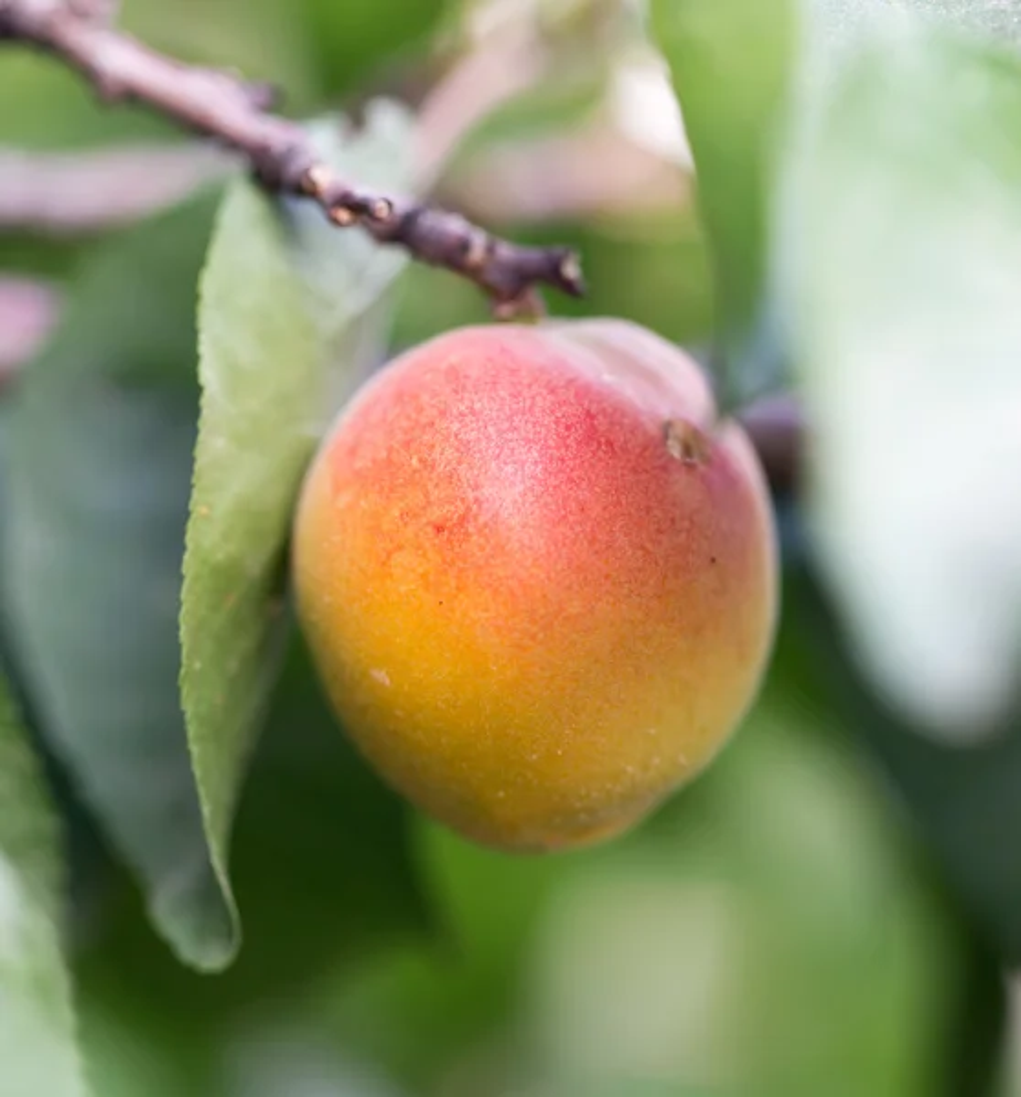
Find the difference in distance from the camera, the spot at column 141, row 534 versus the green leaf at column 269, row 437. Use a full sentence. Compared with the green leaf at column 269, row 437, the spot at column 141, row 534 is farther from the lens by 36 millimeters.
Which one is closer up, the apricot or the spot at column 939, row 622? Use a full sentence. From the camera's viewpoint, the closer of the apricot and the spot at column 939, row 622 is the spot at column 939, row 622.
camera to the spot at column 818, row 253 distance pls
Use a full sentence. The distance between the camera and the spot at column 818, row 253 comes out to 166 millimeters.
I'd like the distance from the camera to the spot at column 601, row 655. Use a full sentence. In this image, the depth of the spot at column 601, row 655 is roughly 204 millimeters.
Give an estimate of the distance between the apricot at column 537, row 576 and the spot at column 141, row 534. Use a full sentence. The Euclidean distance from the apricot at column 537, row 576 to the spot at column 141, row 534 measures 67 millimeters.
